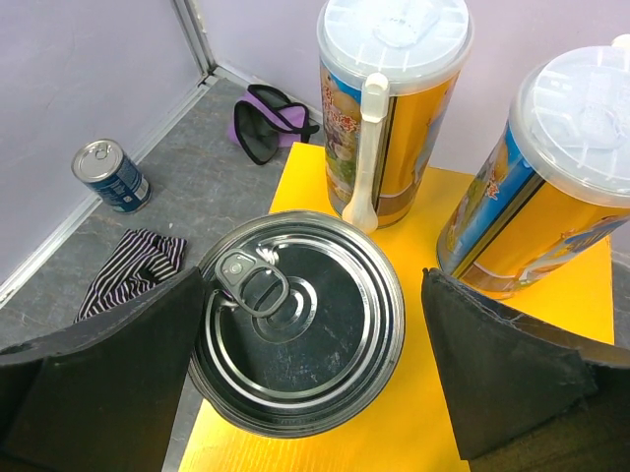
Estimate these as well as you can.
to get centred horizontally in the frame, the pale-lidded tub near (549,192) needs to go left.
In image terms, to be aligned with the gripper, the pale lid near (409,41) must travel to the left.
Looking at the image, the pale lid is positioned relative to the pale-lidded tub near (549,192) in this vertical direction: up.
